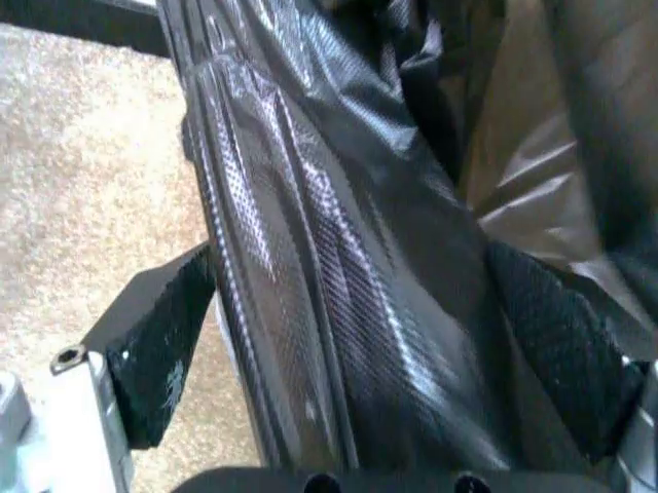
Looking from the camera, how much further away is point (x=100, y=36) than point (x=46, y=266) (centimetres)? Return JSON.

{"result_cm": 8.0}

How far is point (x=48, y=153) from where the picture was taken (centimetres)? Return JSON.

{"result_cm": 33.6}

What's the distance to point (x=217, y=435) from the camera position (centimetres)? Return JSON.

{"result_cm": 31.0}

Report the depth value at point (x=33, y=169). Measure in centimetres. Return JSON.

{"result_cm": 32.6}

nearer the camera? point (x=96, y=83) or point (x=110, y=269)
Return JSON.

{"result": "point (x=110, y=269)"}

